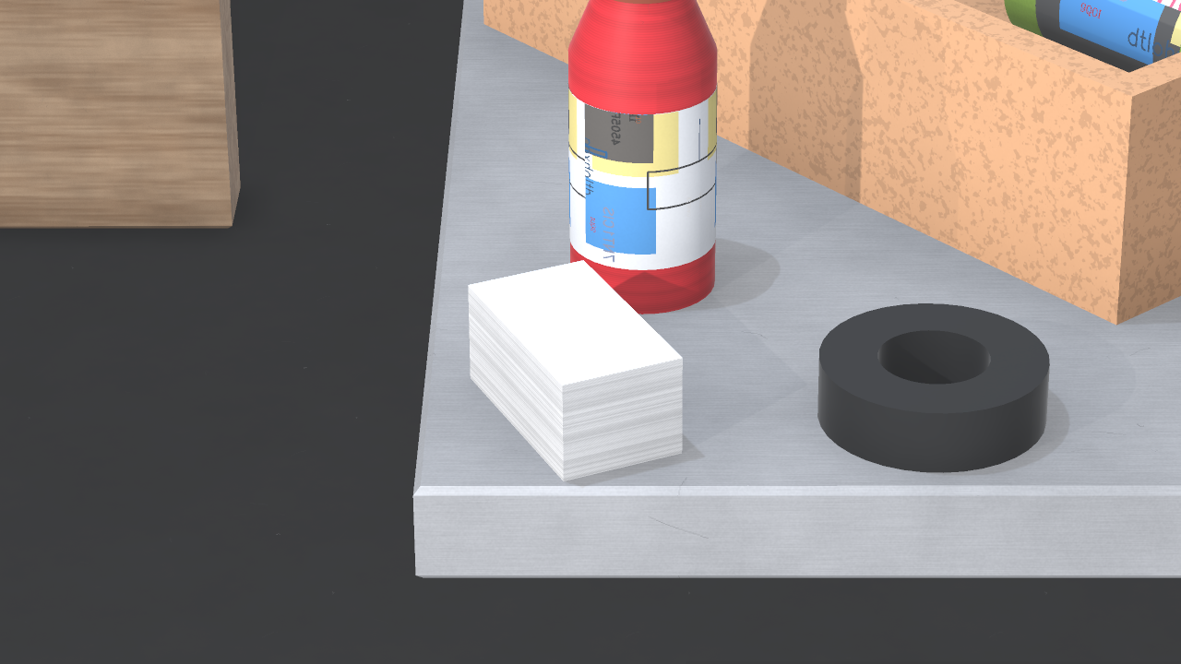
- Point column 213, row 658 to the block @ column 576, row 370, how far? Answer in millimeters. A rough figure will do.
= 1487
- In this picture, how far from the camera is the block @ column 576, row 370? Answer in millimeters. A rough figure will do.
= 1035
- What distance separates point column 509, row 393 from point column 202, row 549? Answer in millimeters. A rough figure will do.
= 1567
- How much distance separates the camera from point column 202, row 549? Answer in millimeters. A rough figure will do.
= 2609
